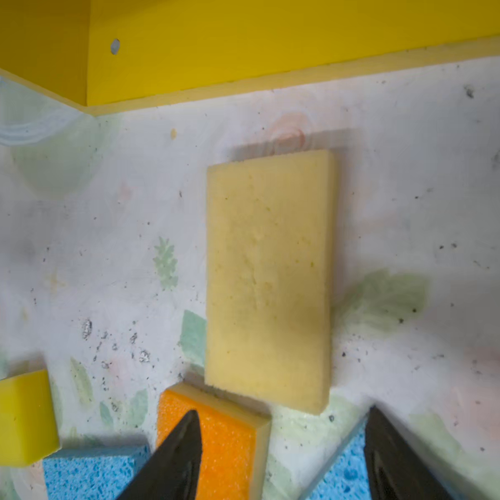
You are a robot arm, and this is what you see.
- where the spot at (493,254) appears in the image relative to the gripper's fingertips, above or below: Above
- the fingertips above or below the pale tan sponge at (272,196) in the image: Below
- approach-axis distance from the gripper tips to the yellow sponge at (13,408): 10.5 cm
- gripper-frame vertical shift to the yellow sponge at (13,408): 12.5 cm down
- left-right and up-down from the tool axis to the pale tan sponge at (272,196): 0.3 cm to the left, then 5.3 cm up
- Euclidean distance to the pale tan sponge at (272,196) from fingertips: 9.4 cm
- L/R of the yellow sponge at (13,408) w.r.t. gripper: Left
